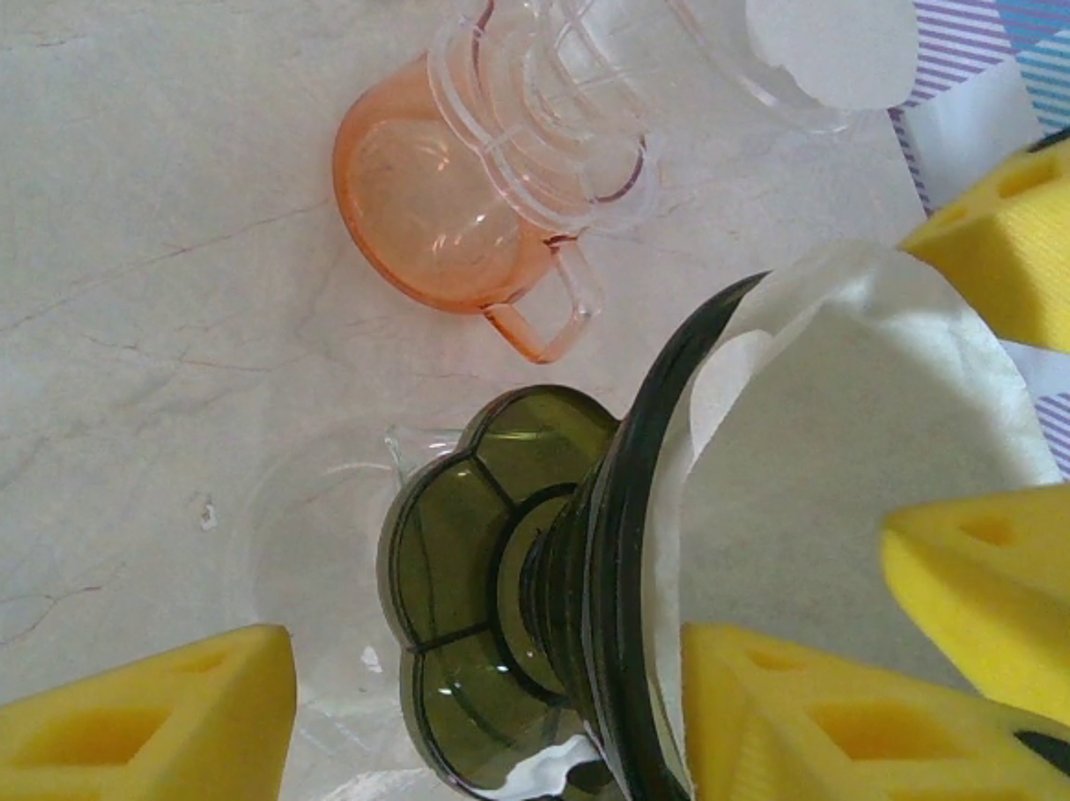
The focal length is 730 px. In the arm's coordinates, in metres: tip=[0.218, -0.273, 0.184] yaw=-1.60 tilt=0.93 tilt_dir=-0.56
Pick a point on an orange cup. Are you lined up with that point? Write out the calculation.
Orange cup: pixel (433, 203)
Where the gripper would land, going straight down: (184, 638)
Offset right in the image ≈ 0.078 m
Offset up in the image ≈ 0.172 m
Image right, in the arm's axes = (cos(yaw), sin(yaw)) = (cos(-1.60), sin(-1.60)) = (-0.029, -1.000)
Image up, in the arm's axes = (-sin(yaw), cos(yaw)) = (1.000, -0.029)
Move = offset right × image right + offset up × image up = 0.078 × (-0.029, -1.000) + 0.172 × (1.000, -0.029) = (0.170, -0.083) m
Target = tip + move = (0.218, -0.273) + (0.170, -0.083) = (0.388, -0.356) m
Length of the move = √(0.170² + (-0.083)²) = 0.189 m
Lined up (within 0.02 m)? 0.189 ≥ 0.02, so no
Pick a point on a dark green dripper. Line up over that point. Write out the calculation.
Dark green dripper: pixel (488, 590)
Where the gripper would land, going straight down: (184, 638)
Offset right in the image ≈ 0.036 m
Offset up in the image ≈ 0.012 m
Image right, in the arm's axes = (cos(yaw), sin(yaw)) = (cos(-1.60), sin(-1.60)) = (-0.029, -1.000)
Image up, in the arm's axes = (-sin(yaw), cos(yaw)) = (1.000, -0.029)
Move = offset right × image right + offset up × image up = 0.036 × (-0.029, -1.000) + 0.012 × (1.000, -0.029) = (0.011, -0.036) m
Target = tip + move = (0.218, -0.273) + (0.011, -0.036) = (0.229, -0.309) m
Length of the move = √(0.011² + (-0.036)²) = 0.038 m
Lined up before the move (within 0.02 m)? 0.038 ≥ 0.02, so no
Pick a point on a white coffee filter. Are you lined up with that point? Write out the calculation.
White coffee filter: pixel (857, 463)
Where the gripper would land, going straight down: (184, 638)
Offset right in the image ≈ 0.079 m
Offset up in the image ≈ 0.033 m
Image right, in the arm's axes = (cos(yaw), sin(yaw)) = (cos(-1.60), sin(-1.60)) = (-0.029, -1.000)
Image up, in the arm's axes = (-sin(yaw), cos(yaw)) = (1.000, -0.029)
Move = offset right × image right + offset up × image up = 0.079 × (-0.029, -1.000) + 0.033 × (1.000, -0.029) = (0.031, -0.080) m
Target = tip + move = (0.218, -0.273) + (0.031, -0.080) = (0.249, -0.353) m
Length of the move = √(0.031² + (-0.080)²) = 0.086 m
Lined up (within 0.02 m)? 0.086 ≥ 0.02, so no
